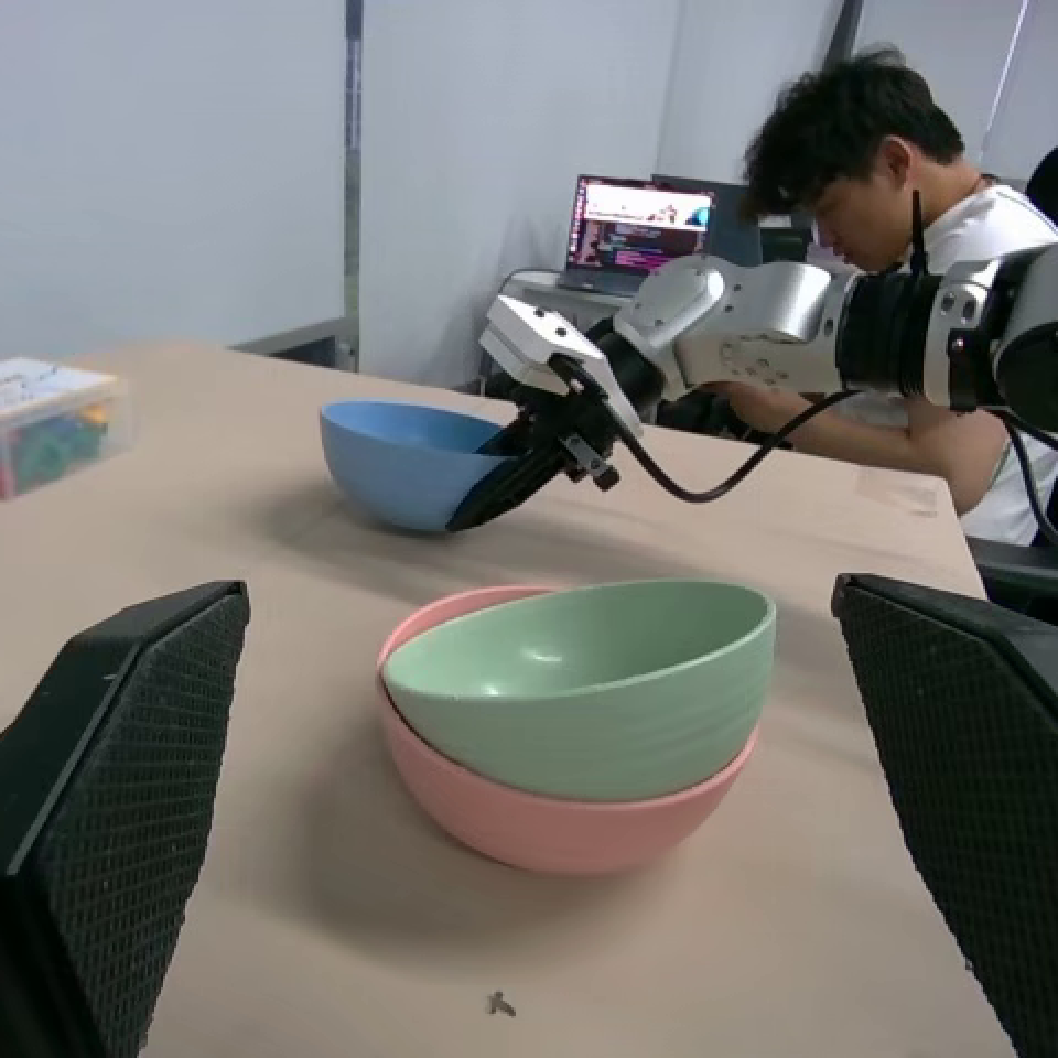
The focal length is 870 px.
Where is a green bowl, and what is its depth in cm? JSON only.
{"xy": [611, 693], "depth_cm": 23.1}
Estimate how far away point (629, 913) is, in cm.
26.9
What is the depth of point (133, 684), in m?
0.071
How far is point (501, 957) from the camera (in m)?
0.252
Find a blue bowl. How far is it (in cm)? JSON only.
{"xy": [402, 461], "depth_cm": 46.4}
